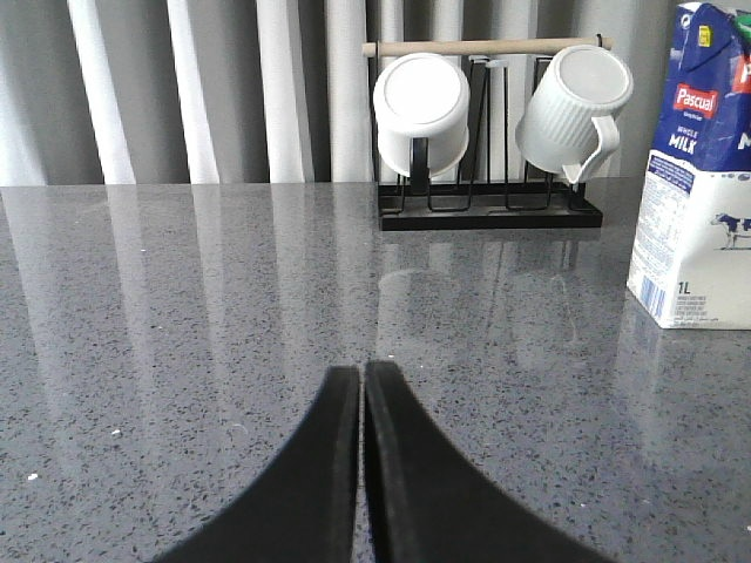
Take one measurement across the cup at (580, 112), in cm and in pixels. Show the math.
True size ~ 8.3 cm
Edges: (535, 91), (617, 130)
Size in pixels = sqrt((617 - 535)**2 + (130 - 91)**2) = 91 px
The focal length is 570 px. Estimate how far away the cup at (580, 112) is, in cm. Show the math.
Depth = focal length * true size / size in pixels = 570 * 8.3 / 91 = 52.0 cm
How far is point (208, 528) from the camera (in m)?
0.064
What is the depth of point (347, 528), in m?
0.071
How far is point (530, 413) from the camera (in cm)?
30.5
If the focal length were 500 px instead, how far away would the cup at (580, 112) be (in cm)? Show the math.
Depth = focal length * true size / size in pixels = 500 * 8.3 / 91 = 45.6 cm
